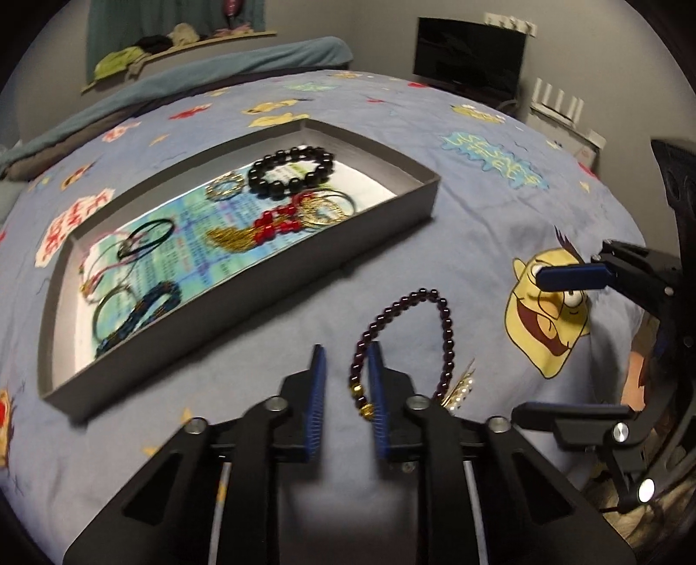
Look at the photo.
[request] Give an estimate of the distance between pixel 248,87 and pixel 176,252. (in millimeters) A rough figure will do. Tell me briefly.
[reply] Close to 854 millimeters.
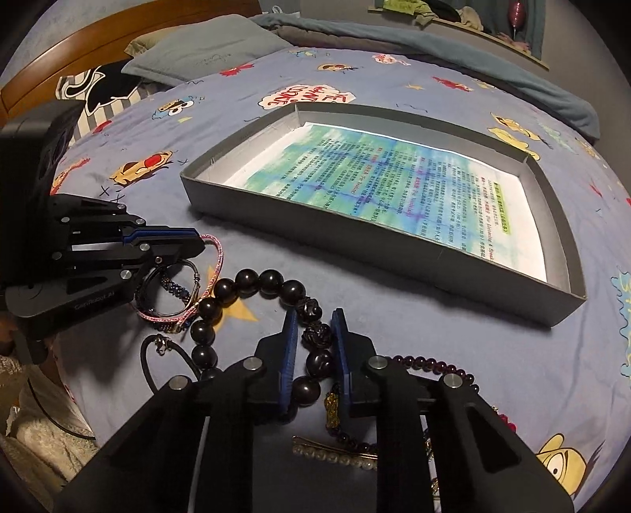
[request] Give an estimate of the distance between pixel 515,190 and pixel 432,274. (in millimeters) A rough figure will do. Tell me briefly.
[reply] Close to 174 millimeters.
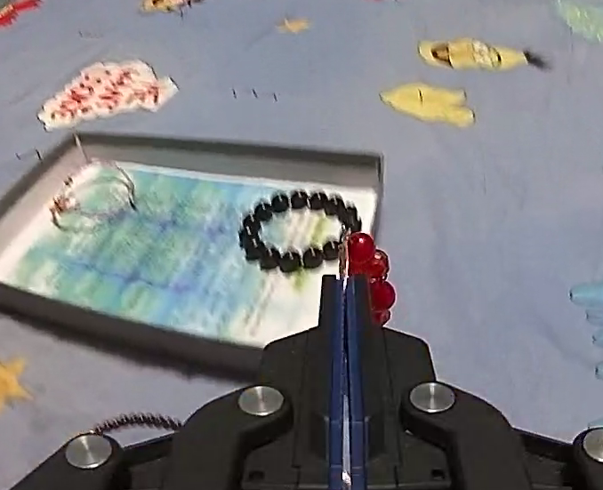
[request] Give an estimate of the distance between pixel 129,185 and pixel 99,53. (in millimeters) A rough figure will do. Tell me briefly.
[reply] Close to 312 millimeters.
